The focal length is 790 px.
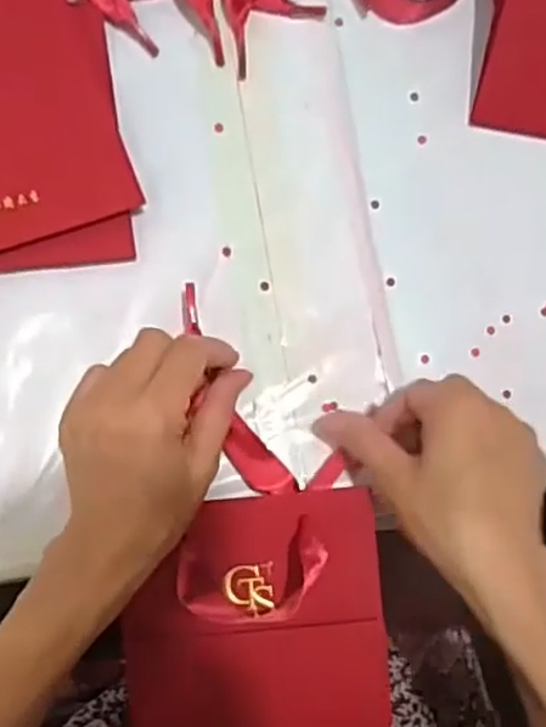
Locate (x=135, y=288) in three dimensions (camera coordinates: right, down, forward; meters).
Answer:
(-0.074, -0.038, 0.439)

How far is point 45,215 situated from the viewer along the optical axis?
427 millimetres

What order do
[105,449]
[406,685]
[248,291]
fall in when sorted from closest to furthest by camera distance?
[105,449] < [248,291] < [406,685]

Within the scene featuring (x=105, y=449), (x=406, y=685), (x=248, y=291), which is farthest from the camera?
(x=406, y=685)

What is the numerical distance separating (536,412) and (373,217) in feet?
0.483

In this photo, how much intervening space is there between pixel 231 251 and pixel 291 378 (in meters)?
0.077

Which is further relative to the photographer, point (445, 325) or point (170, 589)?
point (445, 325)

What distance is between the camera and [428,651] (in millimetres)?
519

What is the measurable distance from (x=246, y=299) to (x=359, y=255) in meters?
0.069

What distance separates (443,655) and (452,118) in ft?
1.135

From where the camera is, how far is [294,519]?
1.352 feet

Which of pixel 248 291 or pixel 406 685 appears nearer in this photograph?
pixel 248 291

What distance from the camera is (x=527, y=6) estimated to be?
0.464 metres

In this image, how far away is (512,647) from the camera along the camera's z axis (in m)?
0.340

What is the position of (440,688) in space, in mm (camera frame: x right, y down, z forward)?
(117, 226, 516)

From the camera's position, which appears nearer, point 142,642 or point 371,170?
point 142,642

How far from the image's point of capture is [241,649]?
15.26 inches

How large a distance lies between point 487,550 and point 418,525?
34 millimetres

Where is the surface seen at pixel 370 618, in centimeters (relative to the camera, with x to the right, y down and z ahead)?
(5.1, 13.3, 39.2)

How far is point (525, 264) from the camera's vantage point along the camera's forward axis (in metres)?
0.474

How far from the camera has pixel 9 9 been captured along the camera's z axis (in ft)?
1.445

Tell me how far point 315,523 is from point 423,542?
0.068 m

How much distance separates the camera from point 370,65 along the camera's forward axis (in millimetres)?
484
